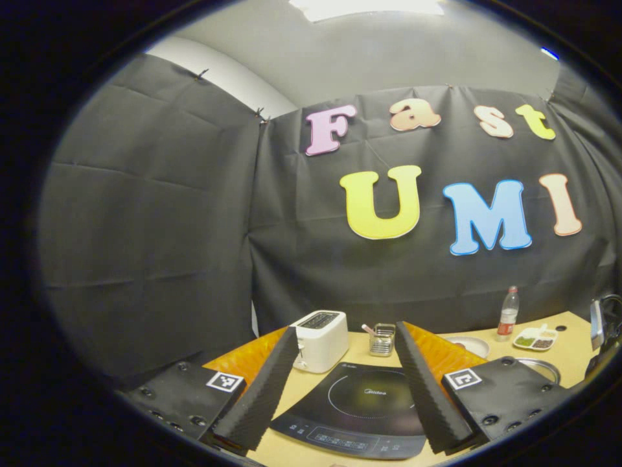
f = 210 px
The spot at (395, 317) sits 29.1 inches from the camera.
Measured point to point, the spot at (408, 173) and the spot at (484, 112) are 25.4 inches apart.
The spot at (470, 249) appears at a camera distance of 24.9 inches.
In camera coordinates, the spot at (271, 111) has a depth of 74.5 inches.
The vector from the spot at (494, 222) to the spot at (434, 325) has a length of 21.3 inches.
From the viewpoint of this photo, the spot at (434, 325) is 25.8 inches away.
